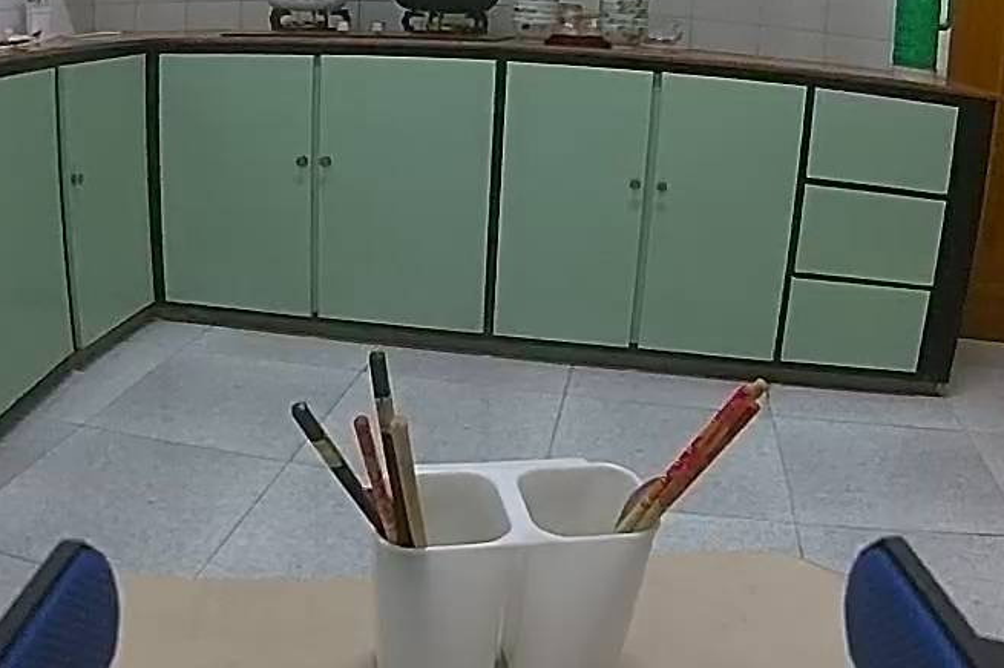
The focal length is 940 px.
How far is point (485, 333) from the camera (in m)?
2.415
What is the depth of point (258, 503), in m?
1.657
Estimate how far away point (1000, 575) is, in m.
1.471
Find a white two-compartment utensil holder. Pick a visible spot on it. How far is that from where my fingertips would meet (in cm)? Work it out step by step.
Where the fingertips would meet: pixel (486, 544), depth ≈ 13.1 cm
White two-compartment utensil holder: pixel (523, 570), depth ≈ 47.4 cm
Ahead = object depth − fingertip depth = 47.4 − 13.1 = 34.3 cm
Right of the fingertips ≈ 1.9 cm
Down from the fingertips ≈ 10.6 cm
Distance = √(ahead² + right² + down²) = √(34.3² + 1.9² + 10.6²) = 36.0 cm
